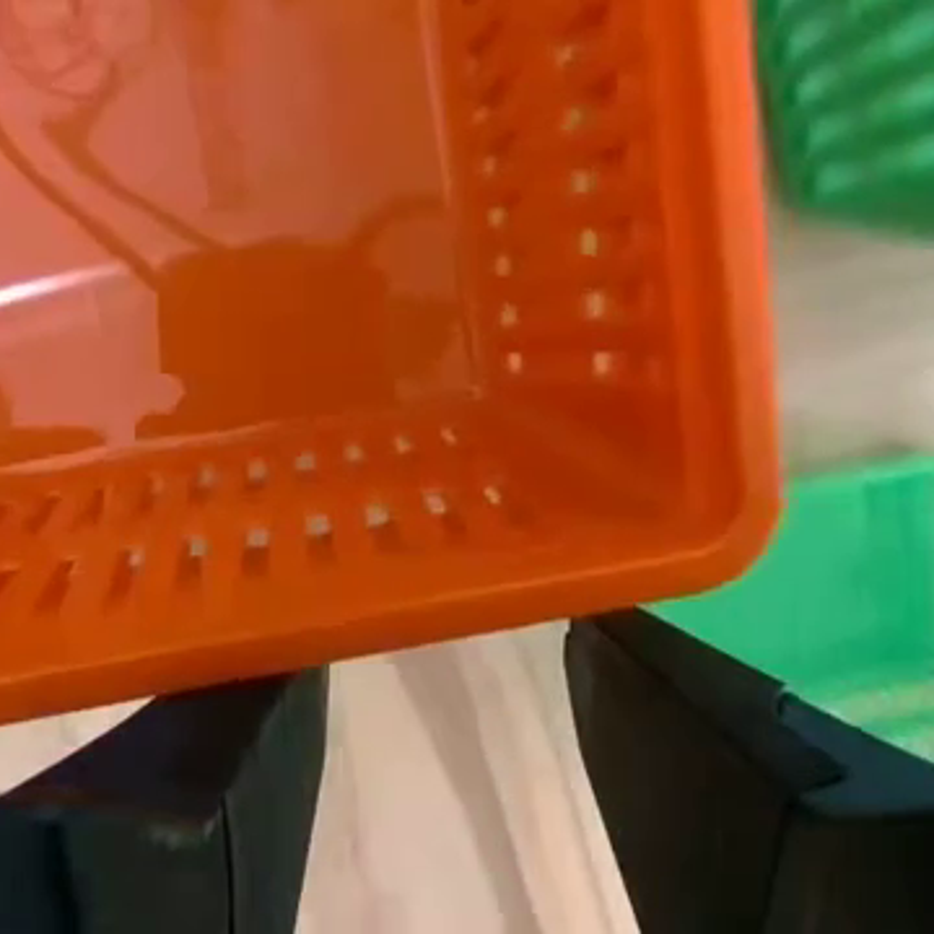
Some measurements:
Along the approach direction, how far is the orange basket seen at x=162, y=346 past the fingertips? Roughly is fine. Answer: 0.04 m.
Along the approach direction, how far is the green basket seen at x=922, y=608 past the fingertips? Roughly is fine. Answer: 0.20 m.
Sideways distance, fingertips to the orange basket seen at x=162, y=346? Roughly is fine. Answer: Left 0.05 m.
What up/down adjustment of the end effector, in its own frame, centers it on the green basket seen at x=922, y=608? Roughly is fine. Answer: Down 0.11 m.
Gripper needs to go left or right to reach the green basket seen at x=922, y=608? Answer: Right.
